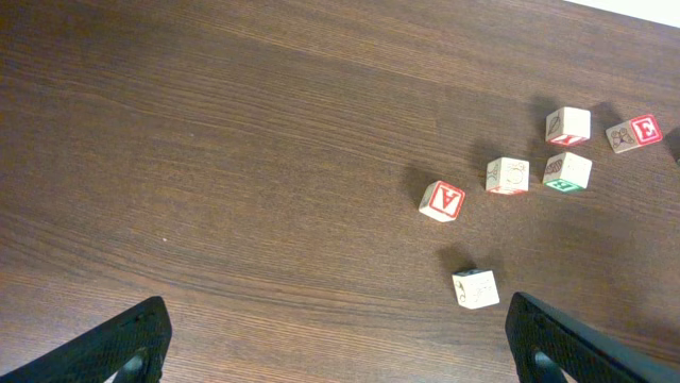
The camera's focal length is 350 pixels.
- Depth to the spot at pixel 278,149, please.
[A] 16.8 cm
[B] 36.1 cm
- [B] 36.1 cm
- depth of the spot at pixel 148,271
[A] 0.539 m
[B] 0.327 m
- [B] 0.327 m
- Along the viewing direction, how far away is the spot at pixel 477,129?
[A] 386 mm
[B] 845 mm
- [A] 386 mm
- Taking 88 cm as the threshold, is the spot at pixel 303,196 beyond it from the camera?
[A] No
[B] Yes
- [A] No
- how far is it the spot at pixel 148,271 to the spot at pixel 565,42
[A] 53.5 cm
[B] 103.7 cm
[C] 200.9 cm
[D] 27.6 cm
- [A] 53.5 cm
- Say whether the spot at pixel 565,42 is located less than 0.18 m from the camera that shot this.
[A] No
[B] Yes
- [A] No
